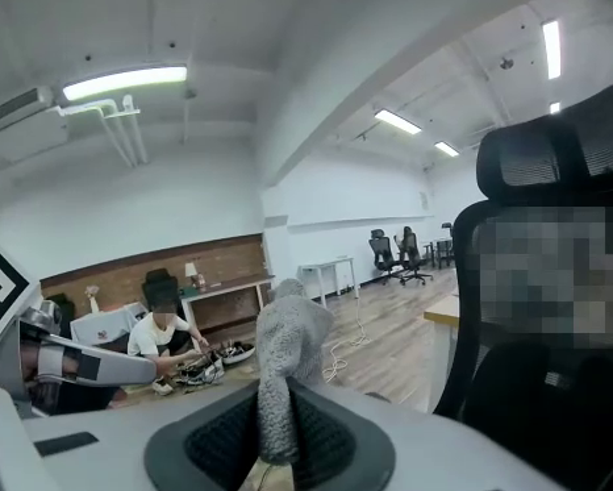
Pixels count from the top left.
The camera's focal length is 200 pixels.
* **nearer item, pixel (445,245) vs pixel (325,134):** pixel (325,134)
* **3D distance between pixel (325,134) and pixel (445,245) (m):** 4.43
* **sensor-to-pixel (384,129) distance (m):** 3.80
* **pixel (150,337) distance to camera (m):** 1.19
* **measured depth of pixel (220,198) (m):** 2.83
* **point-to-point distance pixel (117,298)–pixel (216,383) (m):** 2.05
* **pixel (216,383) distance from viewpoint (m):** 1.30
